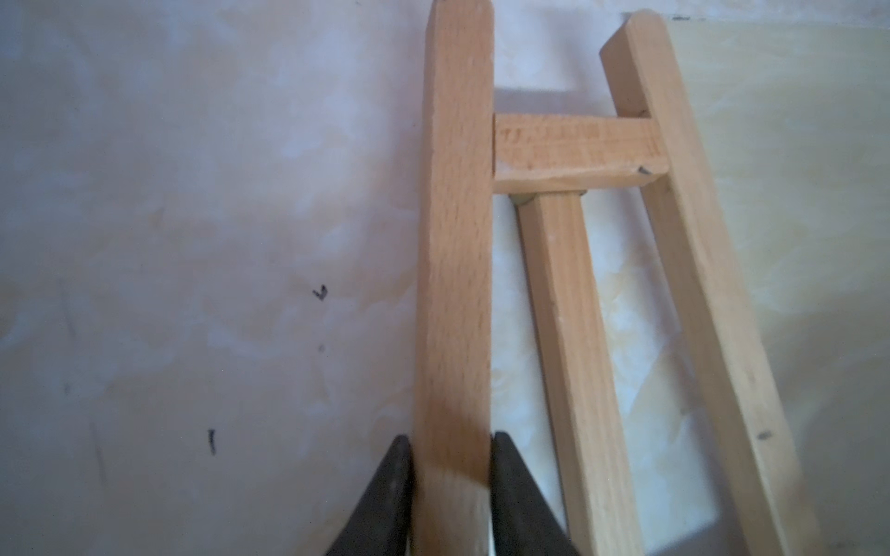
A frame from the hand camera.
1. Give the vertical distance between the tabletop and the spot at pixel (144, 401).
It's 0.0cm up.
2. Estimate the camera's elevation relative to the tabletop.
It's 10.6cm up.
